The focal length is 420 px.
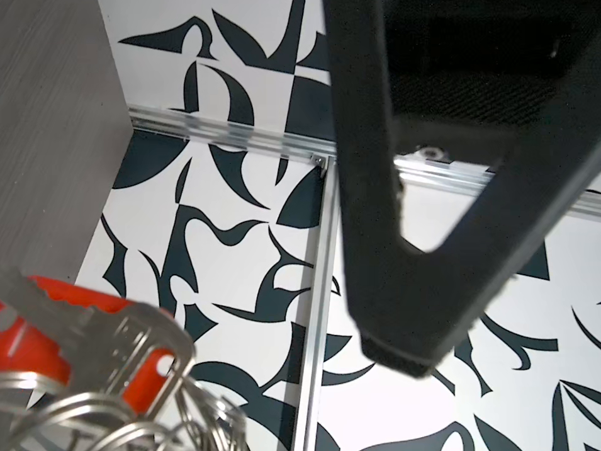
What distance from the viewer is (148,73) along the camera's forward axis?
0.76 metres

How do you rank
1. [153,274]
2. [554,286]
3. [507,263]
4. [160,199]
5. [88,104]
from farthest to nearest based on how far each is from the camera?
[554,286] → [160,199] → [153,274] → [88,104] → [507,263]

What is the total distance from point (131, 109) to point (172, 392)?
2.738 feet

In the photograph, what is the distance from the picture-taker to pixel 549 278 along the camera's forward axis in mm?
823

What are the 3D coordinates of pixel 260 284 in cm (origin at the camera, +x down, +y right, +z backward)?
(9.8, -7.6, -72.8)

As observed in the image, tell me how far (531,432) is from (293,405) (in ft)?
1.19

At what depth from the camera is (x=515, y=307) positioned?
783 mm

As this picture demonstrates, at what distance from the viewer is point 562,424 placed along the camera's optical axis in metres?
0.70

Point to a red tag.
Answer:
(10, 339)

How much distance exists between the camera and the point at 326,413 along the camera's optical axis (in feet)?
2.11

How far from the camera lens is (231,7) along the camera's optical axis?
0.66 m

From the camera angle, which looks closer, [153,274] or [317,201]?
[153,274]

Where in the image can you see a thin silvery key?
(83,320)

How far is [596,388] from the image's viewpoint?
737 mm

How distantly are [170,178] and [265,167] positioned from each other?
187 mm

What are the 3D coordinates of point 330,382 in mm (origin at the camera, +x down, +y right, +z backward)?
(234, 41, -666)

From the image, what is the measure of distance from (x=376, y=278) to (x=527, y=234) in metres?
0.02

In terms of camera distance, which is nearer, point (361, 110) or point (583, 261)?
point (361, 110)

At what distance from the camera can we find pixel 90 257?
68.7 cm
